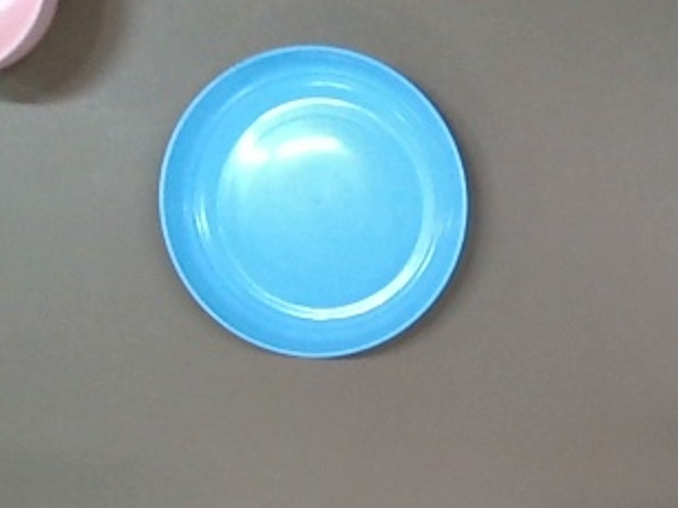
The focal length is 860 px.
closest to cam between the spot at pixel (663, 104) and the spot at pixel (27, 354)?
spot at pixel (663, 104)
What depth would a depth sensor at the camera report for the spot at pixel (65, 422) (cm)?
62.4
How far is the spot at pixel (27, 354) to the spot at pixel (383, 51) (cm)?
32.0
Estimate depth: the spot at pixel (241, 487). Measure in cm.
60.4
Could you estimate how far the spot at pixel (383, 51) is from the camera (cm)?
57.5
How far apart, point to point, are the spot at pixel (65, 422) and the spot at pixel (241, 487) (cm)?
13.1
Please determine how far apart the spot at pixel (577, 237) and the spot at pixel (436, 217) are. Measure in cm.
9.5
